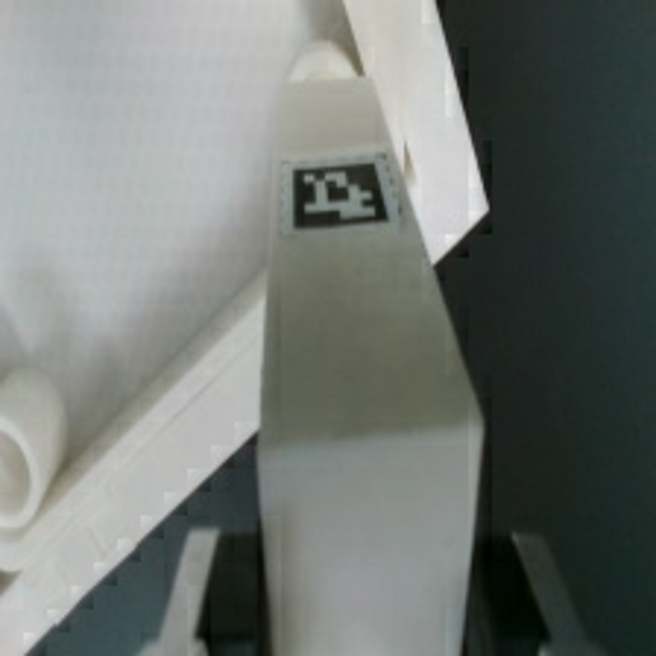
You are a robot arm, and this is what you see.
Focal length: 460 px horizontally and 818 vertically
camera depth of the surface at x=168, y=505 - 21 cm
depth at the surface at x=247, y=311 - 19 cm
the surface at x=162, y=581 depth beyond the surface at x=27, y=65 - 6 cm
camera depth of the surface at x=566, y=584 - 25 cm
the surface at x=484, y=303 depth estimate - 22 cm
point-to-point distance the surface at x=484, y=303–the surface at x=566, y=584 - 11 cm
